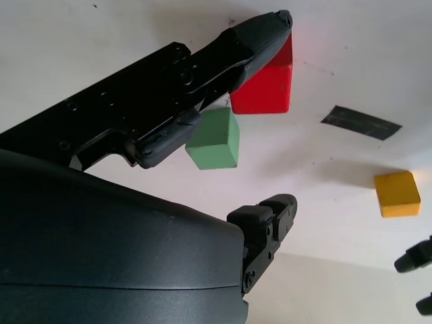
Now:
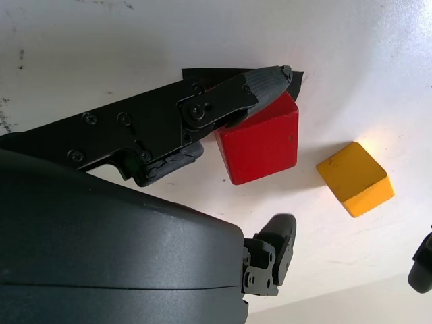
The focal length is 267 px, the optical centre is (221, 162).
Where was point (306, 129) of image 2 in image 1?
[382, 154]
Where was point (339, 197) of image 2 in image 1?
[381, 203]
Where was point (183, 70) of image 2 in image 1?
[335, 105]
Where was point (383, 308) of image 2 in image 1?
[360, 290]
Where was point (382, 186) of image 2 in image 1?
[413, 207]
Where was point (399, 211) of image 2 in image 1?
[414, 226]
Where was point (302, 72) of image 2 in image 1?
[400, 125]
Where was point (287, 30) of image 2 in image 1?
[406, 104]
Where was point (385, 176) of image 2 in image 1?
[418, 202]
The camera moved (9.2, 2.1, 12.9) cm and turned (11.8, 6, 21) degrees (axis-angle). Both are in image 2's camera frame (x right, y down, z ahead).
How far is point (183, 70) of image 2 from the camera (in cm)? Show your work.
Match in image 1: (335, 105)
Lens distortion: small
Corrected for the turn = (335, 105) rotated by (-11.8, -6, -21) degrees = (284, 131)
Shift in x = 284 - 183 = 101 px
Pixels from centre = 284 - 221 = 63 px
Depth = (focal length · move right - pixels from centre · move ahead) / shift = (267 · 9.2 - 63 · 12.9) / 101 = (2456.4 - 812.7) / 101 = 1643.7 / 101 = 16.3 cm
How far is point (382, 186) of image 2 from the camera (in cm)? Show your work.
Match in image 1: (413, 207)
Lens distortion: small
Corrected for the turn = (413, 207) rotated by (-11.8, -6, -21) degrees = (391, 194)
Shift in x = 391 - 382 = 9 px, too small to triangulate
Depth by eye ≈ 23.5 cm
